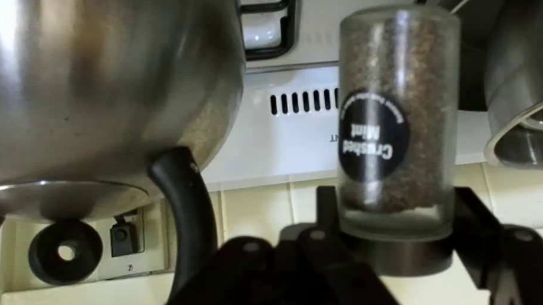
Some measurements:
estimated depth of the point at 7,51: 0.17 metres
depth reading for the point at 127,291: 0.49 metres
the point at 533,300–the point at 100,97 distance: 0.17 metres
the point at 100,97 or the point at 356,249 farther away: the point at 100,97
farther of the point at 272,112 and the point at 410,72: the point at 272,112
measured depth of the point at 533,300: 0.08 metres
